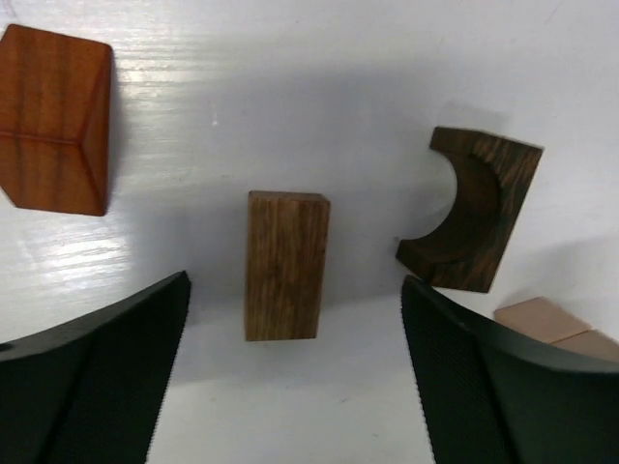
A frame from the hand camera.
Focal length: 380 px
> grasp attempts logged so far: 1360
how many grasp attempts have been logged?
1360 grasp attempts have been logged so far.
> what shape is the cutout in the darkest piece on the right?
a half circle
> In this picture, how far from the camera is the mid-brown block seen at (285,264)?
14.5cm
> How much farther into the scene does the surface at (574,249) lie than the orange-brown block seen at (52,117)?
8.6cm
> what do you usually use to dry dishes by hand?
a dish towel
> From the camera, how far is the surface at (89,449)?
8.3cm
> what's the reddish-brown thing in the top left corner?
a wooden block
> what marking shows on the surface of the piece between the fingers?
wood grain streaks
